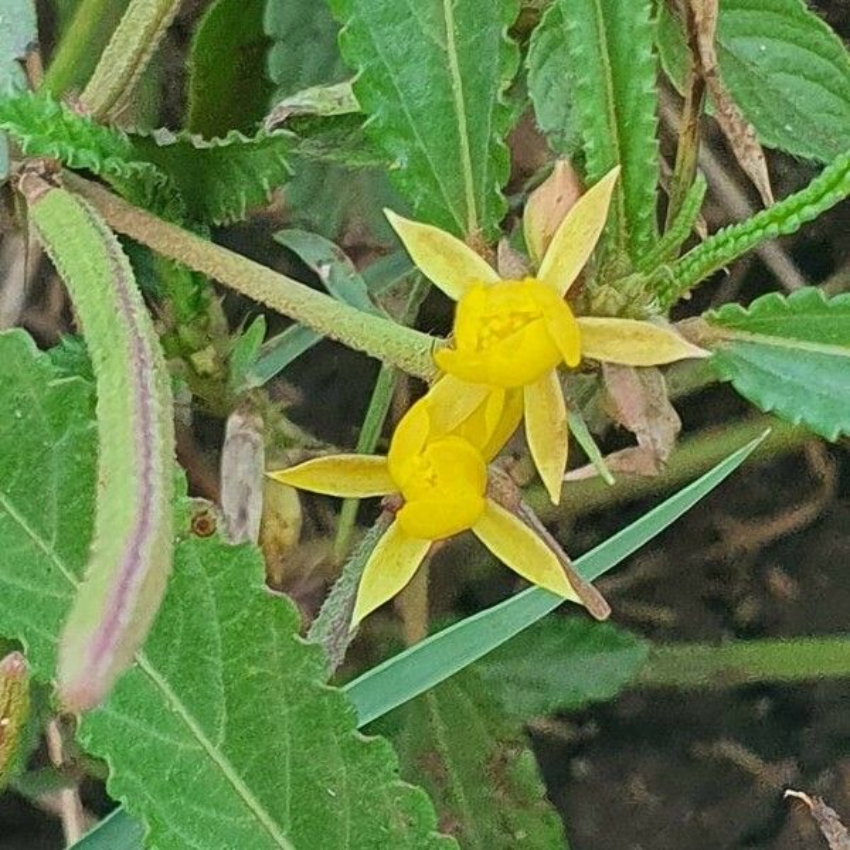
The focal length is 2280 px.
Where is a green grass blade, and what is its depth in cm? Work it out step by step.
Pixel: (463, 638)
Opposite edges: (72, 847), (758, 439)
Apparent size = sqrt((758 - 72)^2 + (847 - 439)^2) = 798 px
Physical size ≈ 3.3 cm
Depth = focal length * physical size / apparent size = 2280 * 3.3 / 798 = 9.4 cm
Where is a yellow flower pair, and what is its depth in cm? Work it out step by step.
Pixel: (488, 403)
Opposite edges: (360, 619), (615, 169)
Apparent size = sqrt((615 - 360)^2 + (619 - 169)^2) = 517 px
Physical size ≈ 1.9 cm
Depth = focal length * physical size / apparent size = 2280 * 1.9 / 517 = 8.4 cm
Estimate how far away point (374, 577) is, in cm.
8.6
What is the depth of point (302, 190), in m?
0.108
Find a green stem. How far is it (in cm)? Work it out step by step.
Pixel: (268, 285)
Opposite edges: (64, 177), (435, 370)
Apparent size = sqrt((435 - 64)^2 + (370 - 177)^2) = 418 px
Physical size ≈ 1.6 cm
Depth = focal length * physical size / apparent size = 2280 * 1.6 / 418 = 8.7 cm
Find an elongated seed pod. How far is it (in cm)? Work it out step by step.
Pixel: (122, 448)
Opposite edges: (84, 201), (101, 699)
Apparent size = sqrt((101 - 84)^2 + (699 - 201)^2) = 498 px
Physical size ≈ 1.6 cm
Depth = focal length * physical size / apparent size = 2280 * 1.6 / 498 = 7.3 cm
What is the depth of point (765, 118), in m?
0.101
